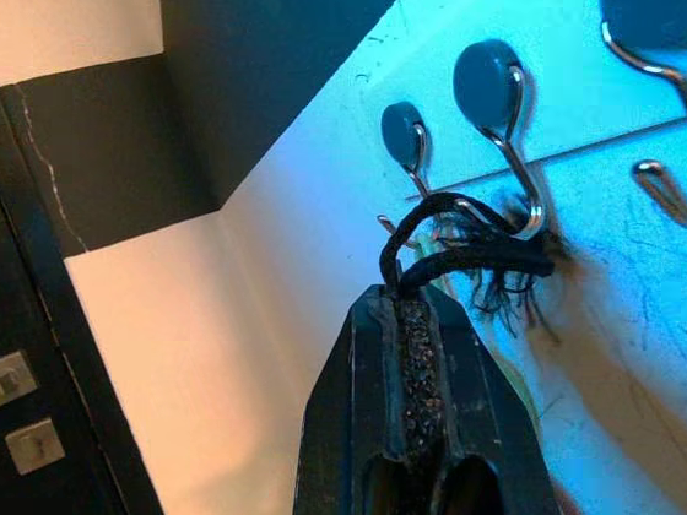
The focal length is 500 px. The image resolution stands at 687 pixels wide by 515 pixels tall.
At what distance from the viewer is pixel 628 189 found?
0.278 ft

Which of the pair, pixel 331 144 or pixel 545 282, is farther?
pixel 331 144

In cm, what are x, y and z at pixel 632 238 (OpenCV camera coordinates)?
(5.1, -0.3, 8.8)

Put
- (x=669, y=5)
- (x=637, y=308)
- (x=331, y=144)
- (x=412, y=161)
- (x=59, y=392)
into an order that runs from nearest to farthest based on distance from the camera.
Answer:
(x=669, y=5) → (x=637, y=308) → (x=412, y=161) → (x=331, y=144) → (x=59, y=392)

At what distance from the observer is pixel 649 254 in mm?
86

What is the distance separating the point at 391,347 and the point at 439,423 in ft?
0.050

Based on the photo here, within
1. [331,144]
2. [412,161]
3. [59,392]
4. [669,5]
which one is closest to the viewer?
[669,5]

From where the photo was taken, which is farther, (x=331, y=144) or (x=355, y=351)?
(x=331, y=144)

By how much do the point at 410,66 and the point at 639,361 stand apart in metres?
0.090

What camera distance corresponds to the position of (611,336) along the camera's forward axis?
0.322ft

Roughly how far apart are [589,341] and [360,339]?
5.2 centimetres

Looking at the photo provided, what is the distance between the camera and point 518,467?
0.066m

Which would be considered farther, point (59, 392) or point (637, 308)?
point (59, 392)

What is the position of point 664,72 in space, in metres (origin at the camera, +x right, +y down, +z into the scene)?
(0.047, -0.027, 0.071)

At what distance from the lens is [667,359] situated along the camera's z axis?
8.9cm

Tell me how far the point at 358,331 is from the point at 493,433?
2.7 centimetres

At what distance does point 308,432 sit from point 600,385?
0.221 feet

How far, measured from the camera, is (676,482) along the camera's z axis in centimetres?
9.4

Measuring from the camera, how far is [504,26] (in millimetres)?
97

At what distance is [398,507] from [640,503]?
64mm

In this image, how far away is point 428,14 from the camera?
0.117m

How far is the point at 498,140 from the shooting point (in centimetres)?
10.5

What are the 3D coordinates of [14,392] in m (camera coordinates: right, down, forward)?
(-0.456, 0.187, 0.698)
